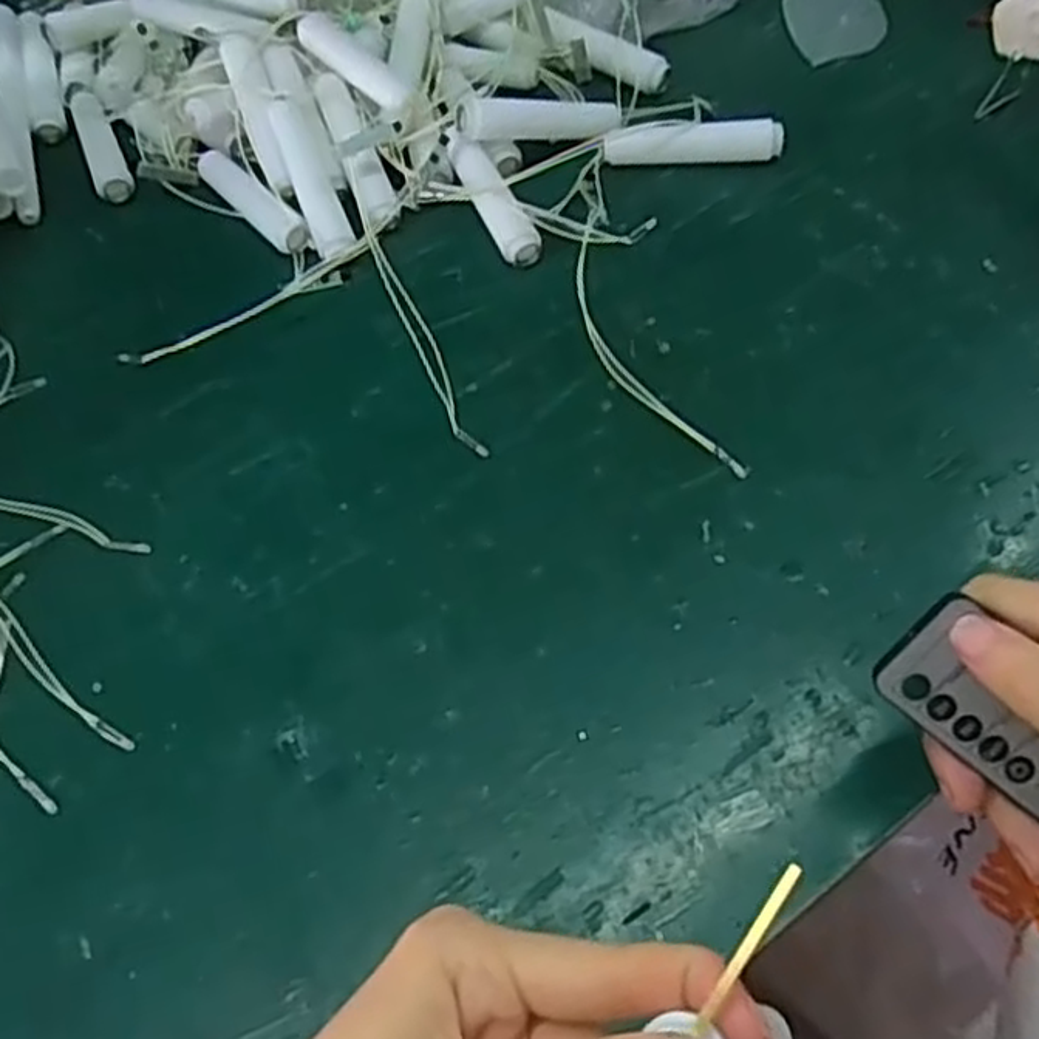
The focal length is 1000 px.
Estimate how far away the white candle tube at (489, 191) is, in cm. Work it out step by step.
Opposite edges: (455, 131), (531, 265)
Actual span ≈ 7.6 cm
Apparent span = √((531 - 455)² + (265 - 131)²) = 154 px
Depth = focal length × actual span / apparent span = 1000 × 7.6 / 154 = 49.4 cm
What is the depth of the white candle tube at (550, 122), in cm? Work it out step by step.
Opposite edges: (459, 119), (622, 119)
Actual span ≈ 8.4 cm
Apparent span = 622 - 459 = 163 px
Depth = focal length × actual span / apparent span = 1000 × 8.4 / 163 = 51.5 cm
